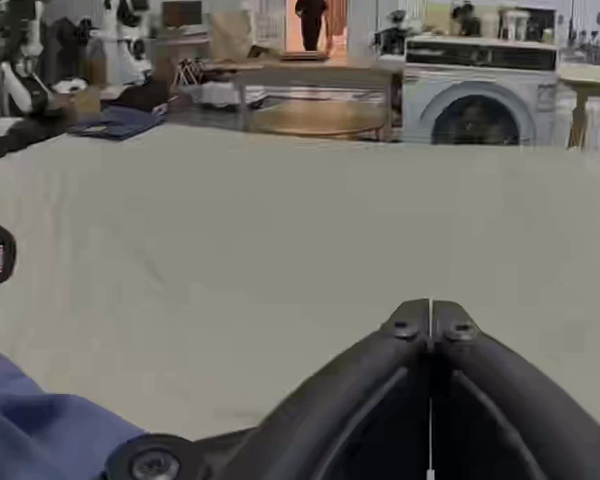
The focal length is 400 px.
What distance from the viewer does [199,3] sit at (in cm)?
514.2

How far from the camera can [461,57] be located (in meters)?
1.21

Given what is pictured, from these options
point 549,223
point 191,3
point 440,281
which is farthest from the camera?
point 191,3

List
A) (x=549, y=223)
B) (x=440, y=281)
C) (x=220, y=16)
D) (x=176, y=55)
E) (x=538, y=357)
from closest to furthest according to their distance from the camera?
(x=538, y=357) → (x=440, y=281) → (x=549, y=223) → (x=220, y=16) → (x=176, y=55)

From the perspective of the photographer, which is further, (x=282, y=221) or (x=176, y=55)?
(x=176, y=55)

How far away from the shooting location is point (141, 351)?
1.414ft

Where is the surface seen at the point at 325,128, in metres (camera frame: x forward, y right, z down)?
(1.741, 0.108, -0.493)

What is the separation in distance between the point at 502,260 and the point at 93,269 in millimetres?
594

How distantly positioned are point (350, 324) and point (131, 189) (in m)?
0.59

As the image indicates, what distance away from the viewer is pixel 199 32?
17.416ft

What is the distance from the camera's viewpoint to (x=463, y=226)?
2.017 feet

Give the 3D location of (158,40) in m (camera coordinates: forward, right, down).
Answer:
(4.525, -1.941, -2.312)

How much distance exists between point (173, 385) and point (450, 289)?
340 millimetres

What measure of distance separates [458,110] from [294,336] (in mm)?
1225

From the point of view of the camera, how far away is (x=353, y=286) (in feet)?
1.69

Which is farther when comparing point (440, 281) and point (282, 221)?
point (282, 221)

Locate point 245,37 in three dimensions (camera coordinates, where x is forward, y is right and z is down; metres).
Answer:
(1.652, -0.290, -0.879)

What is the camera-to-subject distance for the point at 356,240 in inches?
24.07

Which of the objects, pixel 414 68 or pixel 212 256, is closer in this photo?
pixel 212 256

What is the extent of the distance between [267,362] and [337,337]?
8.2 cm

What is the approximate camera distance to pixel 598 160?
792mm

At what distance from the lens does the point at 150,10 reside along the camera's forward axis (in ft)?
15.66

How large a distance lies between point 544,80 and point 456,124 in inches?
14.91
